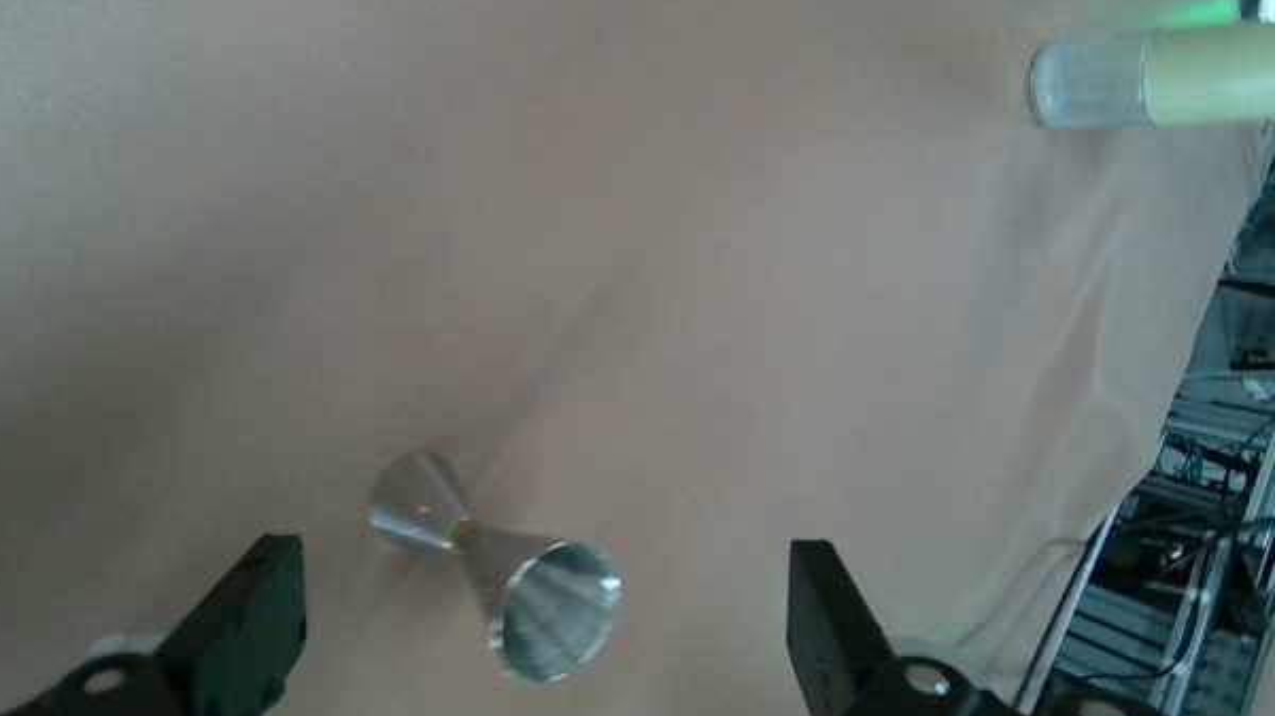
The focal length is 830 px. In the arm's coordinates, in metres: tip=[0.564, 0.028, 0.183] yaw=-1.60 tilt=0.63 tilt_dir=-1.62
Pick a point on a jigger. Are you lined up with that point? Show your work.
Jigger: at (549, 591)
Going straight down, the gripper lands at: (281, 364)
Offset right in the image ≈ 0.059 m
Offset up in the image ≈ -0.071 m
Image right, in the arm's axes = (cos(yaw), sin(yaw)) = (cos(-1.60), sin(-1.60)) = (-0.029, -1.000)
Image up, in the arm's axes = (-sin(yaw), cos(yaw)) = (1.000, -0.029)
Move = offset right · image right + offset up · image up = 0.059 · (-0.029, -1.000) + (-0.071) · (1.000, -0.029) = (-0.073, -0.057) m
Target = tip + move = (0.564, 0.028) + (-0.073, -0.057) = (0.491, -0.029) m
Length of the move = √((-0.073)² + (-0.057)²) = 0.093 m
Lined up (within 0.02 m)? 0.093 ≥ 0.02, so no
